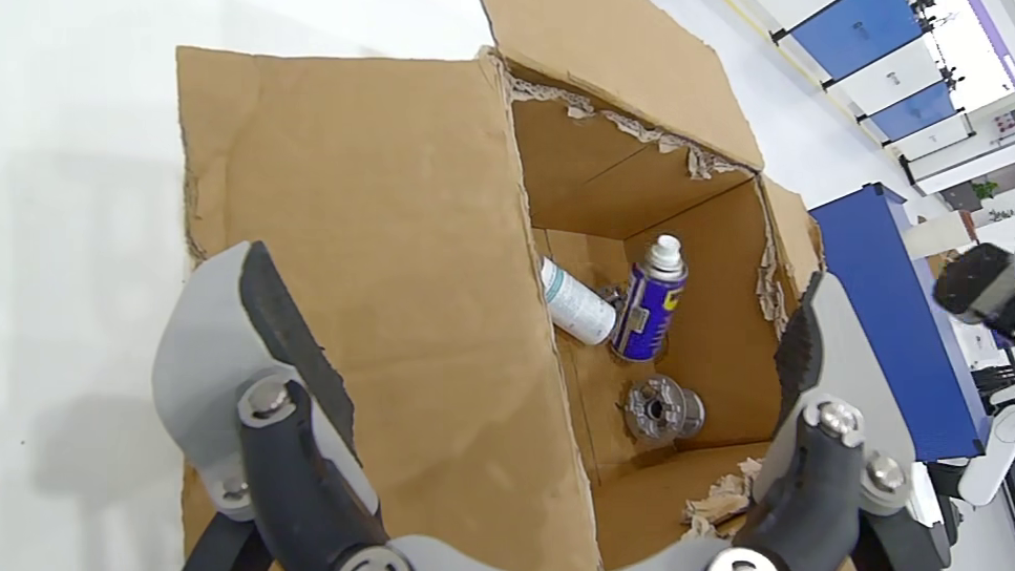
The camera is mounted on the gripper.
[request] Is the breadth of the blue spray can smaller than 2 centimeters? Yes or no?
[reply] no
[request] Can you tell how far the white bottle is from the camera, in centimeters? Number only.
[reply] 39.2
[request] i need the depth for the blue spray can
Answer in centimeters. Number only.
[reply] 41.5
